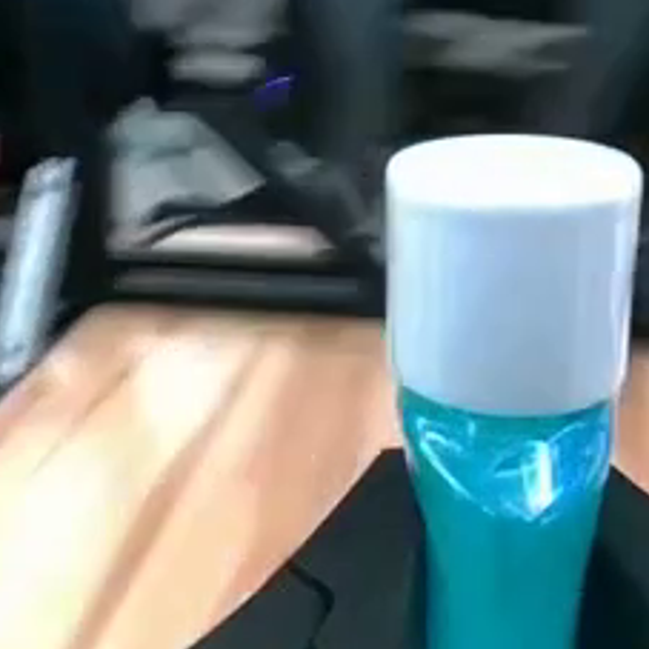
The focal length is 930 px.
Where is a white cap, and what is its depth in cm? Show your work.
Position in the image: (507, 204)
Edge pixels: (390, 274), (630, 274)
Size in the image = 630 - 390 = 240 px
Real size ≈ 2.1 cm
Depth = focal length · real size / size in the image = 930 · 2.1 / 240 = 8.1 cm
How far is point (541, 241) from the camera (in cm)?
7.5
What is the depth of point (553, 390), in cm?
8.0
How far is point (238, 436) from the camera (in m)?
0.528
